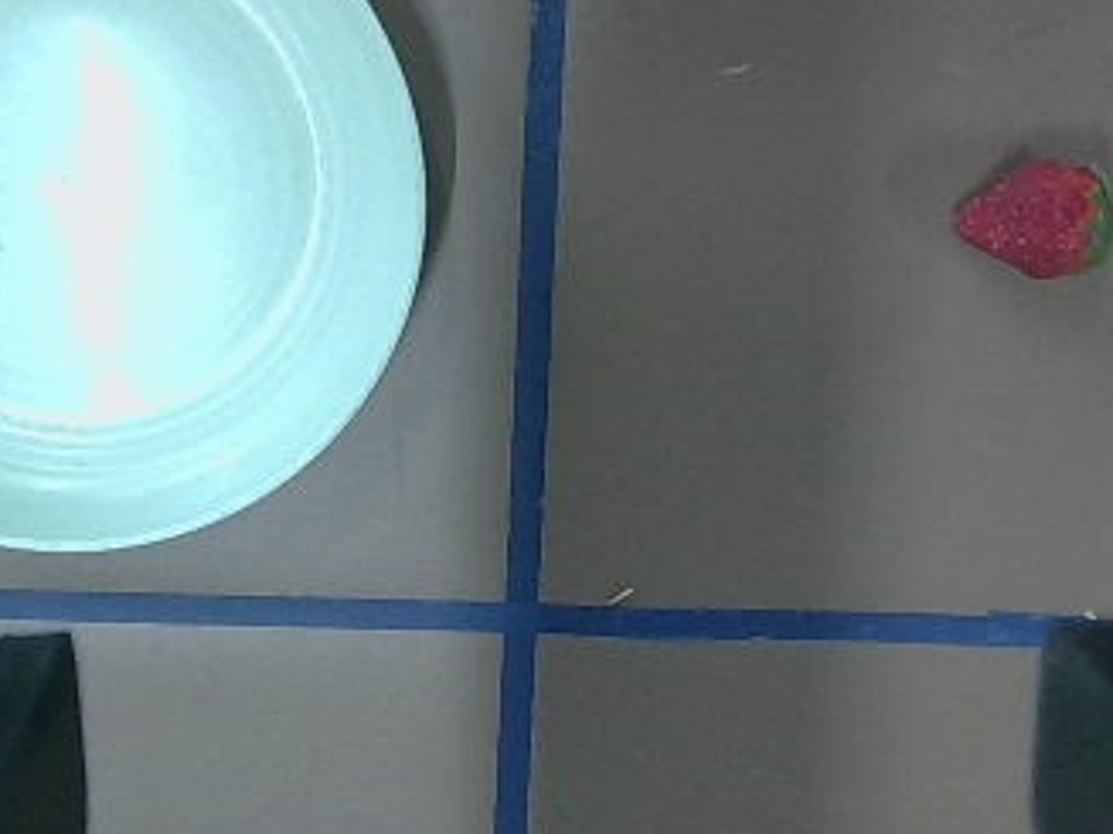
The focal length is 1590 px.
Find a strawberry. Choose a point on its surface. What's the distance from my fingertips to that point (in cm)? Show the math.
Where the fingertips would meet: at (556, 661), depth ≈ 15.9 cm
Strawberry: at (1046, 219), depth ≈ 40.6 cm
Forward = object depth - fingertip depth = 40.6 - 15.9 = 24.7 cm
Right of the fingertips ≈ 14.3 cm
Down from the fingertips ≈ -5.3 cm
Straight-line distance = sqrt(forward^2 + right^2 + down^2) = sqrt(24.7^2 + 14.3^2 + (-5.3)^2) = 29.0 cm
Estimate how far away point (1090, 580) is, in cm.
46.0
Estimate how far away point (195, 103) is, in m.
0.421
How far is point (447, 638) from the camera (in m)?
0.469
